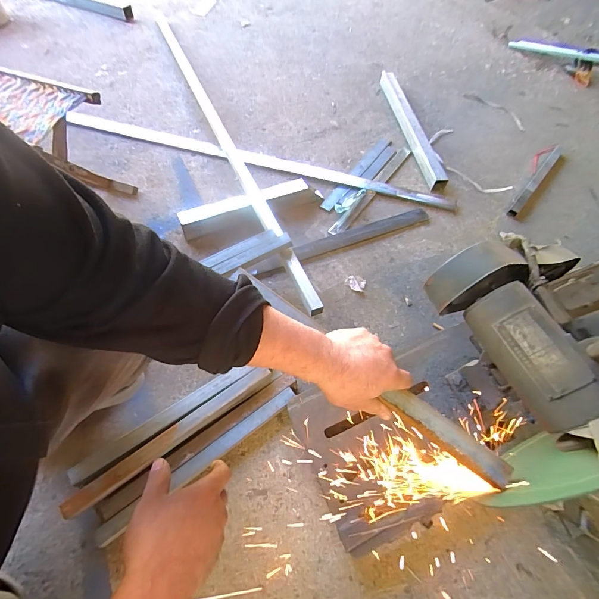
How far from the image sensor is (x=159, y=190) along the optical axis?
3.547 feet

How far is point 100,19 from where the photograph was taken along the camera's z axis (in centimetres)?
153.3

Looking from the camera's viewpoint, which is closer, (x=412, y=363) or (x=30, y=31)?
(x=412, y=363)

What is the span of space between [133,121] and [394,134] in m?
0.975

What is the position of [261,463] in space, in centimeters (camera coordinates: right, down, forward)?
(-8.0, 34.2, 70.9)

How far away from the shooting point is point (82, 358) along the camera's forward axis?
1.317 feet

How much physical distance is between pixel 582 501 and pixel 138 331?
934 millimetres

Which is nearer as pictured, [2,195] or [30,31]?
[2,195]

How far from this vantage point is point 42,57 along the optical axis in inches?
54.90

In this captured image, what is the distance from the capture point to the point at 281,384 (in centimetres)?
76.9

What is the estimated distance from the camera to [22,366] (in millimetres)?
371

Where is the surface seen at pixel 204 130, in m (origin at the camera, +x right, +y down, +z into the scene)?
(-0.349, -0.620, 1.249)

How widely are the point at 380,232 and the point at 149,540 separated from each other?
944 mm

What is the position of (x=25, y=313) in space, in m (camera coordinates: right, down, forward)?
(-0.222, 0.011, 0.275)

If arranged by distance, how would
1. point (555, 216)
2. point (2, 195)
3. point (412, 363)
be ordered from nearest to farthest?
point (2, 195)
point (412, 363)
point (555, 216)

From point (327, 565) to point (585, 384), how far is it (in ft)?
1.761

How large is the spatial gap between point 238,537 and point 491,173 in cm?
135.4

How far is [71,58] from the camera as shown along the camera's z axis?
140.2 cm

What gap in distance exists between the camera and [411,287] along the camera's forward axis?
0.967m

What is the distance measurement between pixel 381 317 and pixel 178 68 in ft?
4.367

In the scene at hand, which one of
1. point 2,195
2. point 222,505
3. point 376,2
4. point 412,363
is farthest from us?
point 376,2

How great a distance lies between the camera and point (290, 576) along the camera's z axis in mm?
616

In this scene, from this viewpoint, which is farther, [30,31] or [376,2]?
[376,2]
